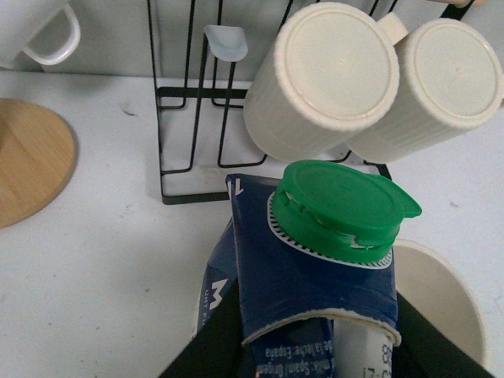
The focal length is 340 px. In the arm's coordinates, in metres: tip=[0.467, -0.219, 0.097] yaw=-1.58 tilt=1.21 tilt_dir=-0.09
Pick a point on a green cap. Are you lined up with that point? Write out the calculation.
Green cap: pixel (342, 205)
Going straight down, the gripper lands at: (299, 251)
Gap right in the picture ~ -0.001 m
Gap up in the picture ~ -0.005 m (measured parallel to the ground, though from here the point appears above the landing spot)
Picture right, in the arm's axes = (cos(yaw), sin(yaw)) = (cos(-1.58), sin(-1.58)) = (-0.009, -1.000)
Picture up, in the arm's axes = (-sin(yaw), cos(yaw)) = (1.000, -0.009)
Move = gap right * picture right + gap up * picture up = -0.001 * (-0.009, -1.000) + (-0.005) * (1.000, -0.009) = (-0.005, 0.001) m
Goal = tip + move = (0.467, -0.219) + (-0.005, 0.001) = (0.462, -0.218) m
Length of the move = sqrt((-0.005)**2 + 0.001**2) = 0.005 m
Lined up (within 0.02 m)? 0.005 < 0.02, so yes
